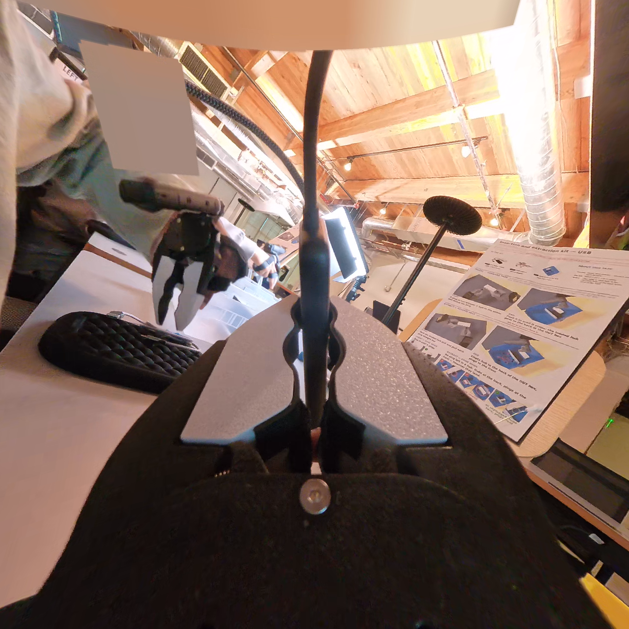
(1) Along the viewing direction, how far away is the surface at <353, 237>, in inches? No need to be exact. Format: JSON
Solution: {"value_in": 40}
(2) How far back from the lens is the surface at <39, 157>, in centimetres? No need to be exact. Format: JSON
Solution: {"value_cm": 34}
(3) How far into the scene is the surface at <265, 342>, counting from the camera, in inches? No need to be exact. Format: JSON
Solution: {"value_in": 4}
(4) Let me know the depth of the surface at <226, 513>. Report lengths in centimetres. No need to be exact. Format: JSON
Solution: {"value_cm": 5}
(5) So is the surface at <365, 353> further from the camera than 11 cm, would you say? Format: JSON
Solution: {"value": false}
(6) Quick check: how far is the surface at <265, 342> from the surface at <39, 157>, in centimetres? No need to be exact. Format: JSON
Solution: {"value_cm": 46}
